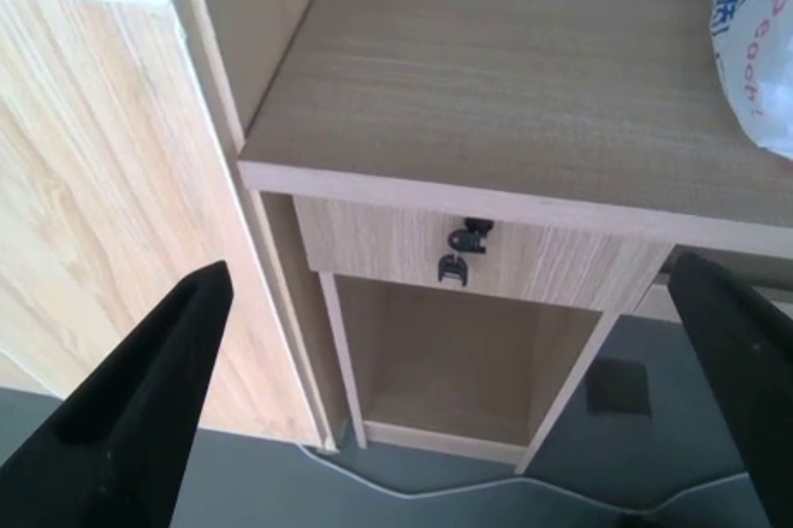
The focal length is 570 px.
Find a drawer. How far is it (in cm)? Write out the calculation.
Position in the image: (546, 265)
Edge pixels: (304, 233), (652, 279)
Size in the image = sqrt((652 - 304)^2 + (279 - 233)^2) = 351 px
Physical size ≈ 26.7 cm
Depth = focal length * physical size / size in the image = 570 * 26.7 / 351 = 43.4 cm
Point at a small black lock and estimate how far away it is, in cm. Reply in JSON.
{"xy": [451, 265], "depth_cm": 41.4}
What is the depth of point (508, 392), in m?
0.852
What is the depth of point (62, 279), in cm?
57.4
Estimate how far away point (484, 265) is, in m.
0.432
